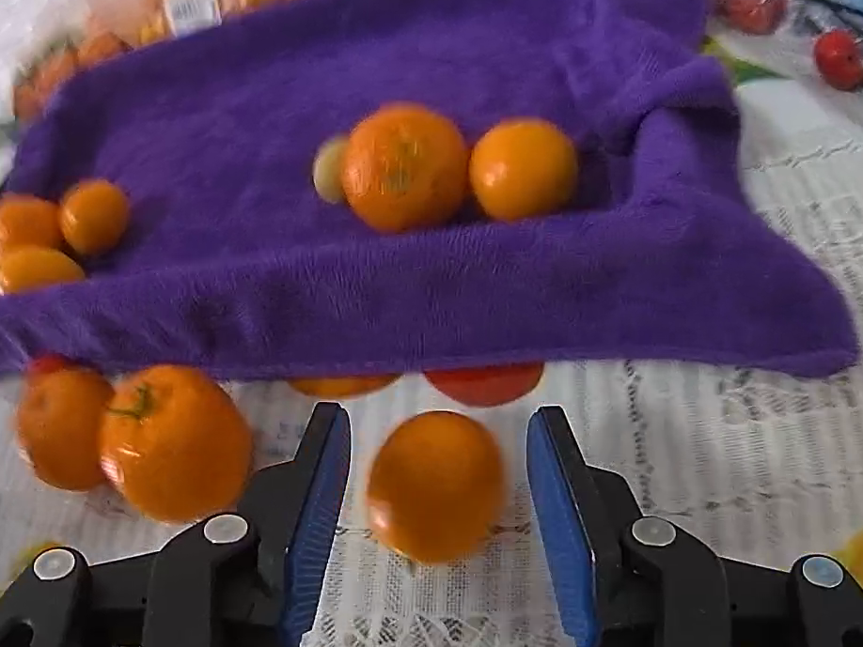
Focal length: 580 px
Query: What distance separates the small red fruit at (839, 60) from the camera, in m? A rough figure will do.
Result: It's about 0.20 metres away.
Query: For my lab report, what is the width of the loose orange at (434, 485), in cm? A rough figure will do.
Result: That'd be about 3 centimetres.
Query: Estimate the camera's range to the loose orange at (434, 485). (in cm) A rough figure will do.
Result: Somewhere near 12 centimetres.
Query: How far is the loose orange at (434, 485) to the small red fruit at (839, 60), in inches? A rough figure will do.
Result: roughly 10 inches
